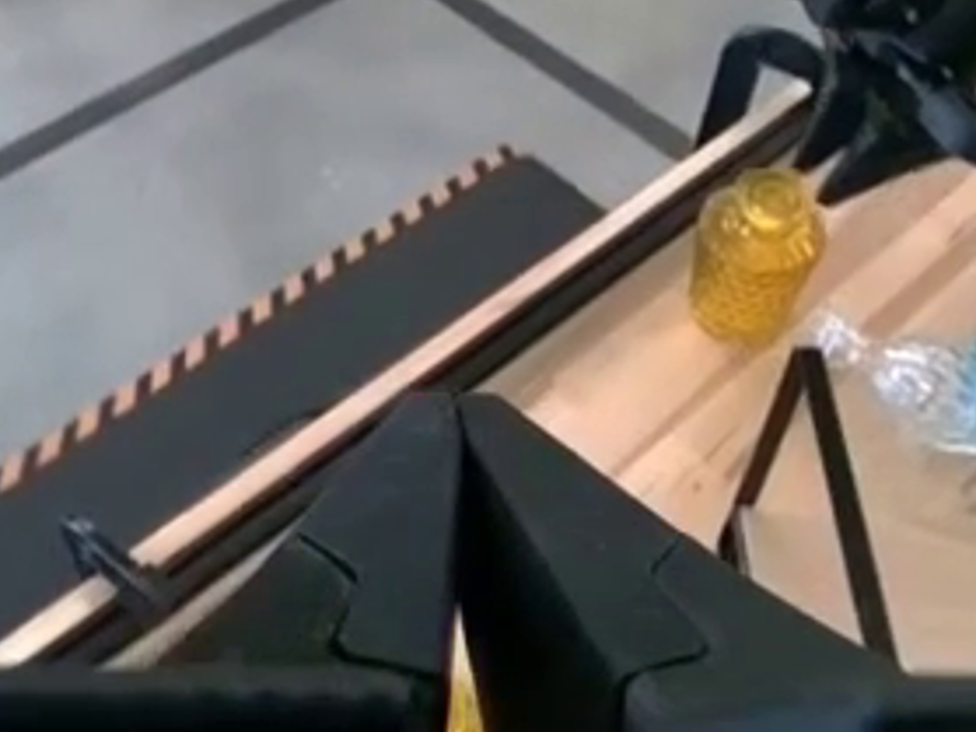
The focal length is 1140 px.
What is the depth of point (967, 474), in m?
0.64
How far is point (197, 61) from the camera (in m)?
2.27
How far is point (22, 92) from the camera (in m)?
2.23
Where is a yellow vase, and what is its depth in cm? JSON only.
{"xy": [760, 236], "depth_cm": 64.6}
